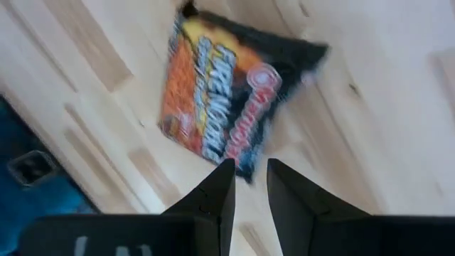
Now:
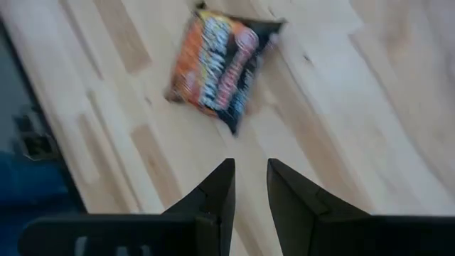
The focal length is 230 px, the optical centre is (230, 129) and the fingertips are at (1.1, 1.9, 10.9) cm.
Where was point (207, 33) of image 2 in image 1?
[202, 63]
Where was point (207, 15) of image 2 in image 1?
[197, 32]
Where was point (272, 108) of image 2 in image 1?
[298, 148]
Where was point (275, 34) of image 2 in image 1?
[309, 71]
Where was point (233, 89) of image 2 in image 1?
[246, 146]
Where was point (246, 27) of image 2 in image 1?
[261, 58]
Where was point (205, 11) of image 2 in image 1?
[193, 23]
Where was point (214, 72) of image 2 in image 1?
[219, 119]
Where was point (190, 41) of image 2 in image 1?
[177, 73]
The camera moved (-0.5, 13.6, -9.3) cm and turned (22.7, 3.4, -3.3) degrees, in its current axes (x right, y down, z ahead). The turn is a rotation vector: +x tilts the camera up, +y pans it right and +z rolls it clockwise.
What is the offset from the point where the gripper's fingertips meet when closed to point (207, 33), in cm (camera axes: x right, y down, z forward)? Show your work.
Match in image 1: (202, 63)
Lens distortion: small
Without the rotation = (202, 63) rotated by (-22.7, -3.4, 3.3) degrees = (190, 154)
Disparity in y = 154 - 33 = 121 px
Pixels from centre = 154 - 129 = 25 px
Depth = (focal length × move down - pixels from centre × move ahead) / disparity = (230 × 13.6 - 25 × (-9.3)) / 121 = (3128 - (-232.5)) / 121 = 3360.5 / 121 = 27.8 cm
Right of the camera = (x - centre x) × depth / focal length = (207 - 230) × 27.8 / 230 = -2.8 cm
Down from the camera = (y - centre y) × depth / focal length = (33 - 129) × 27.8 / 230 = -11.6 cm
Offset = (right, down, depth) - fingertips = (-2.8, -11.6, 27.8) - (1.1, 1.9, 10.9) = (-3.9, -13.5, 16.9) cm
Is that point where the fingertips would close? no
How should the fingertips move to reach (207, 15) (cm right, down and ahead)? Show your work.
Match in image 1: (197, 32)
Lens distortion: small
Without the rotation = (197, 32) rotated by (-22.7, -3.4, 3.3) degrees = (189, 126)
Disparity in y = 126 - 15 = 111 px
Pixels from centre = 126 - 129 = -3 px
Depth = (focal length × move down - pixels from centre × move ahead) / disparity = (230 × 13.6 - (-3) × (-9.3)) / 111 = (3128 - 27.9) / 111 = 3100.1 / 111 = 27.9 cm
Right of the camera = (x - centre x) × depth / focal length = (207 - 230) × 27.9 / 230 = -2.8 cm
Down from the camera = (y - centre y) × depth / focal length = (15 - 129) × 27.9 / 230 = -13.8 cm
Offset = (right, down, depth) - fingertips = (-2.8, -13.8, 27.9) - (1.1, 1.9, 10.9) = (-3.9, -15.7, 17.0) cm
Is that point where the fingertips would close? no
